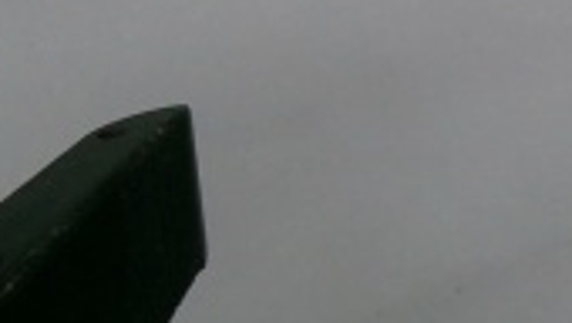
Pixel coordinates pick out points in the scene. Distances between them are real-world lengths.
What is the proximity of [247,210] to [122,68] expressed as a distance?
0.051 m

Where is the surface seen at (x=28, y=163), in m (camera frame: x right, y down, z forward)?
(-0.053, 0.000, 0.172)

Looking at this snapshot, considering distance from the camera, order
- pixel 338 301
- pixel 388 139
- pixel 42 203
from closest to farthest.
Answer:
pixel 42 203 → pixel 338 301 → pixel 388 139

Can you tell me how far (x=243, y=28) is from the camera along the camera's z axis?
19.4cm

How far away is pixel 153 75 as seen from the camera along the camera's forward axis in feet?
0.608

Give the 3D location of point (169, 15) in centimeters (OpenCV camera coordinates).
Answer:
(-2.9, -3.8, 19.7)

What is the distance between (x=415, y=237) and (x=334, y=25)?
2.60 inches

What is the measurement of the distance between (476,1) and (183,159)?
0.131m

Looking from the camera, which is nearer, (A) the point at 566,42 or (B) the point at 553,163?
(B) the point at 553,163

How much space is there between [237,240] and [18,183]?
0.048 metres

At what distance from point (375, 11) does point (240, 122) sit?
2.02 inches

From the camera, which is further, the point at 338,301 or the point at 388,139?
the point at 388,139

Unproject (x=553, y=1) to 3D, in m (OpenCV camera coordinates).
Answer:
(0.077, -0.046, 0.199)

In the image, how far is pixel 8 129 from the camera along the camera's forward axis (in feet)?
0.581

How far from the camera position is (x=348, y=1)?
0.654 ft

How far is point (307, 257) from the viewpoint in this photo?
156 mm

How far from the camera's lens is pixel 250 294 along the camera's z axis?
0.498ft

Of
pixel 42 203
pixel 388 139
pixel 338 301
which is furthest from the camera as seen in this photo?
pixel 388 139

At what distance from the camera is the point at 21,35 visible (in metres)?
0.194

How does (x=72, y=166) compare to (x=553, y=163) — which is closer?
(x=72, y=166)

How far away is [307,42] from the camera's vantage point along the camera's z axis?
19.1 cm

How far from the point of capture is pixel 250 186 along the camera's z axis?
0.545 ft

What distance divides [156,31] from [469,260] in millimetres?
98
